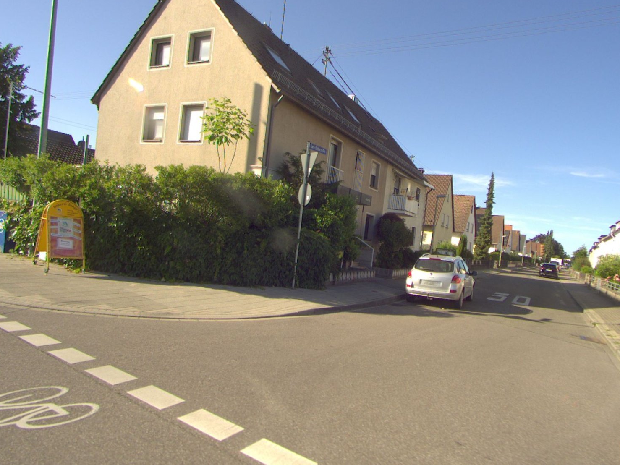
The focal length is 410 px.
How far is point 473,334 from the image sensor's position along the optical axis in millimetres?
8334

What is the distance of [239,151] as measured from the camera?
14465 mm

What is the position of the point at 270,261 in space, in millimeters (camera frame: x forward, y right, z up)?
(10483, -971, -703)

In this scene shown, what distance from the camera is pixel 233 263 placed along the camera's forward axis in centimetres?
1016

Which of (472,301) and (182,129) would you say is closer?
(472,301)

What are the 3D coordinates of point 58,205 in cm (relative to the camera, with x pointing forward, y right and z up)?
(918, -534, 54)

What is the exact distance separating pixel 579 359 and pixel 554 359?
0.63m

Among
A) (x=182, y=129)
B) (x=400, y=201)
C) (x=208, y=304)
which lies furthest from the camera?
(x=400, y=201)

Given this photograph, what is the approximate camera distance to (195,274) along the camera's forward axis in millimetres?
9724

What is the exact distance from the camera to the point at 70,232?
9191 mm

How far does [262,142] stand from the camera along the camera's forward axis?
46.1 feet

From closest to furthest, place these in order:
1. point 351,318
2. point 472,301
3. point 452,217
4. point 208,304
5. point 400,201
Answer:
point 208,304 → point 351,318 → point 472,301 → point 400,201 → point 452,217

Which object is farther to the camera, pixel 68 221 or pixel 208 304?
pixel 68 221

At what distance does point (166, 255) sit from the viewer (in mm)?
9660

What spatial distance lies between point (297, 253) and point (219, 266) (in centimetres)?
208

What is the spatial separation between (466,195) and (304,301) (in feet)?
187

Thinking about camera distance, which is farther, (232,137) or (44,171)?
(232,137)

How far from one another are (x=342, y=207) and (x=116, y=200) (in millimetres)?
7096

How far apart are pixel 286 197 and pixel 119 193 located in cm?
492

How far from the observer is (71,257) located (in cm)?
907

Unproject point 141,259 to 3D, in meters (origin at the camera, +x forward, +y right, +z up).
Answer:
(9.54, -3.79, -0.59)

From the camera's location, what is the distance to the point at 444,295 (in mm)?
11644

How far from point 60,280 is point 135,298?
6.00 feet
